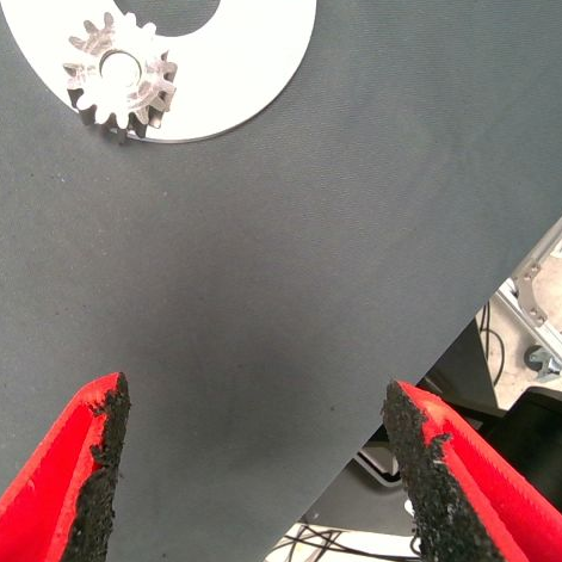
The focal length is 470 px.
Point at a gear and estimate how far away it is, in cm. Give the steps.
Position in the image: (119, 82)
Endpoints: (116, 130), (122, 18)
Size in the image = sqrt((122 - 116)^2 + (130 - 18)^2) = 112 px
Real size: about 4.2 cm
Depth = focal length * real size / size in the image = 470 * 4.2 / 112 = 17.6 cm
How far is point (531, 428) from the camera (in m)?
0.450
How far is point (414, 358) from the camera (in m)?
0.238
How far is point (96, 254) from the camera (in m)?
0.204
